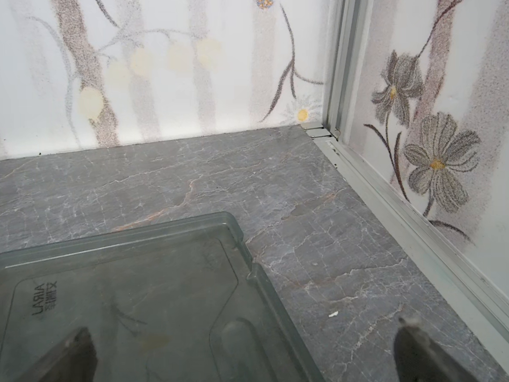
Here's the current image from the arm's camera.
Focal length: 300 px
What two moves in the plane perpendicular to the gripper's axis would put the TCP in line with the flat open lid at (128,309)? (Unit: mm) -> Left 87 mm, down 105 mm
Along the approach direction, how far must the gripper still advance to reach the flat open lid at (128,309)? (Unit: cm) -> 10.4 cm
